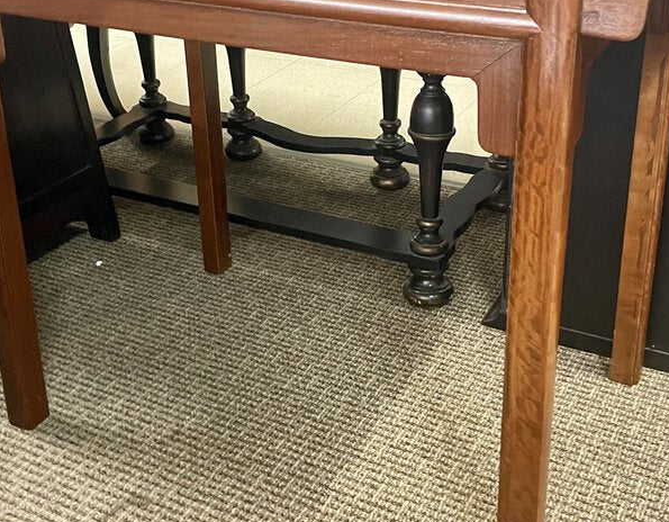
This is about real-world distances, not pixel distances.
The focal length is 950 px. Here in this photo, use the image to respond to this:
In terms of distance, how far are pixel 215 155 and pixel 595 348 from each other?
71 centimetres

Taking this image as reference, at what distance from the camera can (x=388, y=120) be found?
2.02 m

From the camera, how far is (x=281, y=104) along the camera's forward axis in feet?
8.68

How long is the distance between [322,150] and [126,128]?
473mm

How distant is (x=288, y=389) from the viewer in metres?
1.43

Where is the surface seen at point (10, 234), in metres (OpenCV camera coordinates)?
(-0.42, -0.03, 1.22)

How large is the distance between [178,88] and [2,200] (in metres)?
1.66

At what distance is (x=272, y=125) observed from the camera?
2.16 m

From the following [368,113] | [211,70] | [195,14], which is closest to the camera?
[195,14]

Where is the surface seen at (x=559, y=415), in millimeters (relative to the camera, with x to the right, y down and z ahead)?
(320, 219, 1375)

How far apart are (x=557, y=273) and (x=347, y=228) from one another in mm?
900

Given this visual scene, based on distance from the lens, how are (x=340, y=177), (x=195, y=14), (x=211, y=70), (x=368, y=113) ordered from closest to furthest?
(x=195, y=14) → (x=211, y=70) → (x=340, y=177) → (x=368, y=113)

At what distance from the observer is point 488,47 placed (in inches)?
31.5

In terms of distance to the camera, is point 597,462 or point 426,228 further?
point 426,228

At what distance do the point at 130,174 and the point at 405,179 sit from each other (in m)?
0.60

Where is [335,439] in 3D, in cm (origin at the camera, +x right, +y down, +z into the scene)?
(0, 25, 133)

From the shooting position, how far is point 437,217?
1.62 meters

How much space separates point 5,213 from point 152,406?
1.21 ft

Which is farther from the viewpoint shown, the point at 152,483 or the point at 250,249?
the point at 250,249

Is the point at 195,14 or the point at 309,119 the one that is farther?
the point at 309,119

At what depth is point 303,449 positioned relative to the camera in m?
1.31

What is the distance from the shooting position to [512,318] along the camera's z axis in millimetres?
915

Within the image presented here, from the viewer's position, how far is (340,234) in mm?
1740
